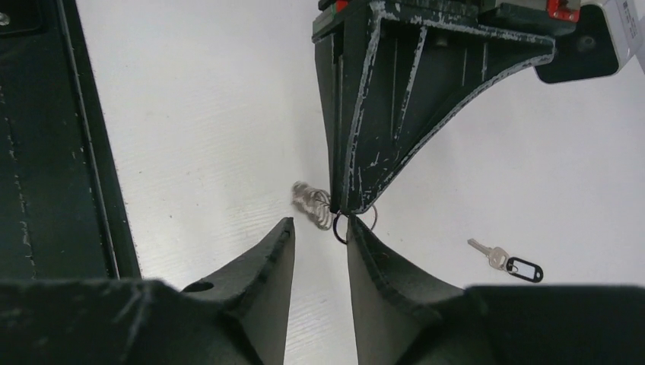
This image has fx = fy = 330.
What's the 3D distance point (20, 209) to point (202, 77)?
Straight line: 22.6cm.
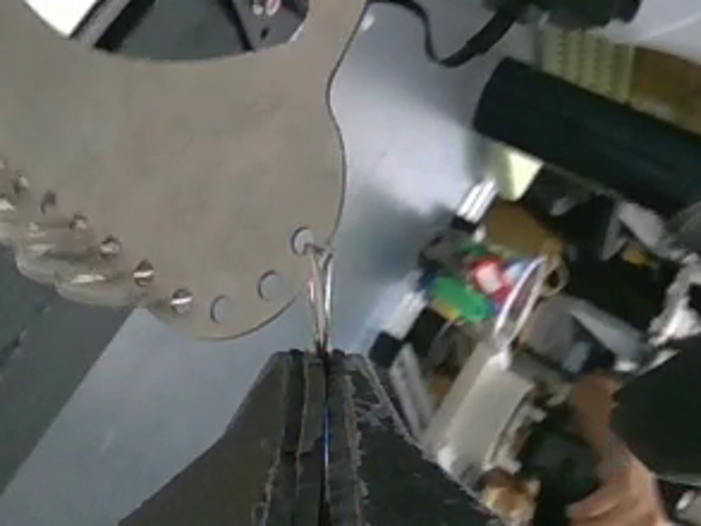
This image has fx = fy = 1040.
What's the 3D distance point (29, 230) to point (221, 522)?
Straight line: 9.8cm.
